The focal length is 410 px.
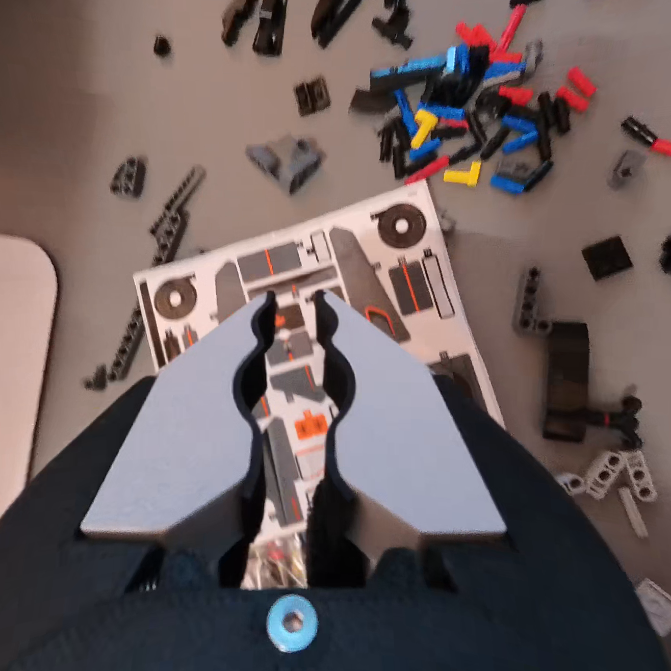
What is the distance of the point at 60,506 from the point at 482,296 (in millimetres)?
200

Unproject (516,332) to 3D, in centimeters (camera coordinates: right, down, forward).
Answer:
(8.8, -0.1, 21.5)

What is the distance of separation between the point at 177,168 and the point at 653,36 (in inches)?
9.74

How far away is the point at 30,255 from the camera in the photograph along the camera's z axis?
0.772ft

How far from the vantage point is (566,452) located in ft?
0.692

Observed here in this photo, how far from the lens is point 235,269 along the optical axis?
21.4cm

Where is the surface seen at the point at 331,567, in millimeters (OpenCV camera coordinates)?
(-3, 120, 212)

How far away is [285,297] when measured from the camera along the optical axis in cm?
21.7

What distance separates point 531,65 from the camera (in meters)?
0.211

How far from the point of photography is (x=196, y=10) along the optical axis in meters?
0.233

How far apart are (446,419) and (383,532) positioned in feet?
0.091

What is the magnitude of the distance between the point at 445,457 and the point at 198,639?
0.049m

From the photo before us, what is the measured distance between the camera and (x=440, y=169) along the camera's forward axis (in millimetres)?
220

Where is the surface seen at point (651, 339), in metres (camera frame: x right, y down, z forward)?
(0.147, 0.002, 0.210)

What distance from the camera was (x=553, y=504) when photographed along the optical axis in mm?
71

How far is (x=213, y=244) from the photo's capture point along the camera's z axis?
23.0cm
